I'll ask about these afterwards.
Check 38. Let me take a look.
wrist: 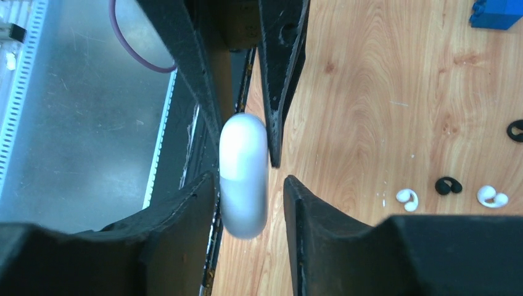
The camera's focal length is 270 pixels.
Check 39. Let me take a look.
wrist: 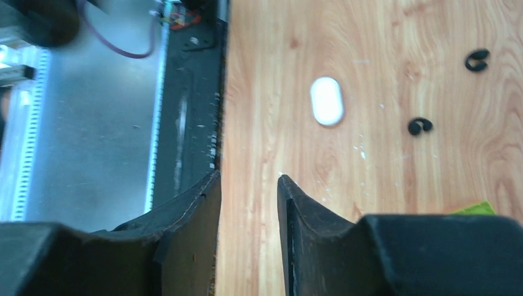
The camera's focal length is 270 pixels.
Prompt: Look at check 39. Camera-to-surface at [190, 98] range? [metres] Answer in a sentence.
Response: The depth is 0.462 m.

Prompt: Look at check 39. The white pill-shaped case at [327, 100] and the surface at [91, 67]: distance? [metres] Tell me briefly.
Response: approx 0.511 m

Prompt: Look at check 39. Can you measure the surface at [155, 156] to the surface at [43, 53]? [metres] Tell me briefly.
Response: roughly 0.449 m

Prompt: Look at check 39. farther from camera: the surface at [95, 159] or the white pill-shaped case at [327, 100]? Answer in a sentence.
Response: My answer is the surface at [95, 159].

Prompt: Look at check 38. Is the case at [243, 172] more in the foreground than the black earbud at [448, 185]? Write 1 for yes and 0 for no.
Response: 1

